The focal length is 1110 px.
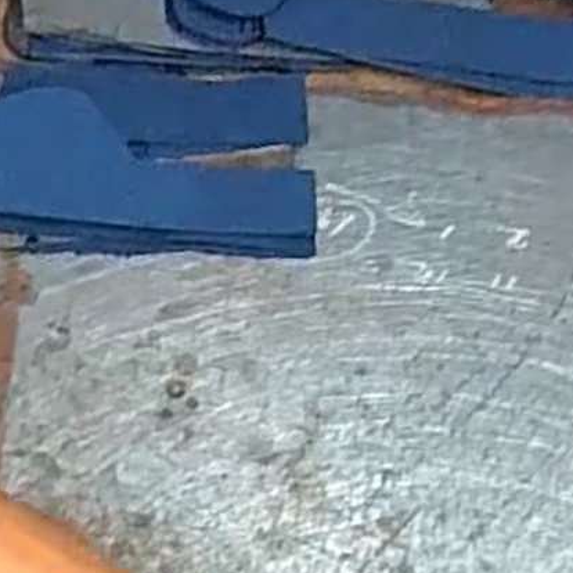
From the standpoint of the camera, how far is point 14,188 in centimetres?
46.7

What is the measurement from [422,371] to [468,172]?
9.9 cm

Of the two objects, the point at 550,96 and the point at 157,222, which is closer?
the point at 157,222

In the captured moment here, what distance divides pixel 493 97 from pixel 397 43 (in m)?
0.05

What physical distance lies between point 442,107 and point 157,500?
0.748ft

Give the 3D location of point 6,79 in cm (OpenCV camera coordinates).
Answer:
(-12.5, -9.3, 49.0)

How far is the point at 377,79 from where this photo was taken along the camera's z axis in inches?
20.41

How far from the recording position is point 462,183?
1.623 feet

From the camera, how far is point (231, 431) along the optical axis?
17.08 inches

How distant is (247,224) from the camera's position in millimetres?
470

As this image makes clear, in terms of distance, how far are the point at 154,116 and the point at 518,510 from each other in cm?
22.7

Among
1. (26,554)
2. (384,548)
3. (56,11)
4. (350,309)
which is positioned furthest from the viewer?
(56,11)

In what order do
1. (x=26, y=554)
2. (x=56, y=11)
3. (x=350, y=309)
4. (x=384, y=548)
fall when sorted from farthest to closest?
(x=56, y=11) → (x=350, y=309) → (x=384, y=548) → (x=26, y=554)

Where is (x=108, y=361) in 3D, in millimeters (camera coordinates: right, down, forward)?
(-72, 30, 443)

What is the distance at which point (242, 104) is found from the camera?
49.7 cm

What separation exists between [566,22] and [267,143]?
0.16 m

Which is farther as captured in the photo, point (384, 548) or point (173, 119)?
point (173, 119)

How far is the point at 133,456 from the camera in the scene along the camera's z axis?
42.3 cm

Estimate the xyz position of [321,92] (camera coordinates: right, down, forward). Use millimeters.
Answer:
(16, -90, 515)

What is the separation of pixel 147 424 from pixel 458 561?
5.09 inches

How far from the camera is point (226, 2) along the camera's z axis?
0.50 meters

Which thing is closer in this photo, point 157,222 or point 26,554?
point 26,554

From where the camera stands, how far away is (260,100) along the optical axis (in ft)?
1.64
